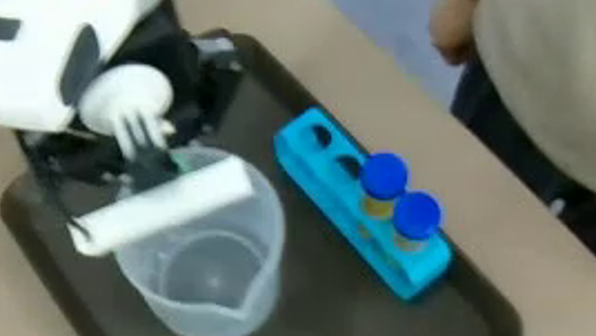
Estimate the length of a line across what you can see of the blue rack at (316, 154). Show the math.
Physical span ≈ 17.4 cm
Opposite edges: (291, 123), (434, 282)
Span in pixels = √((434 − 291)² + (282 − 123)²) = 214 px
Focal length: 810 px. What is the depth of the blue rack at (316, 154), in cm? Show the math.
Distance = focal length × physical span ÷ span in pixels = 810 × 17.4 ÷ 214 = 65.9 cm
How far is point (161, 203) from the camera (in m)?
0.326
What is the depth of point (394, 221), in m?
0.558
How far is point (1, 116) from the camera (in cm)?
30.8
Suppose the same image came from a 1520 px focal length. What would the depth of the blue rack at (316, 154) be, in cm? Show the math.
Distance = focal length × physical span ÷ span in pixels = 1520 × 17.4 ÷ 214 = 123.6 cm
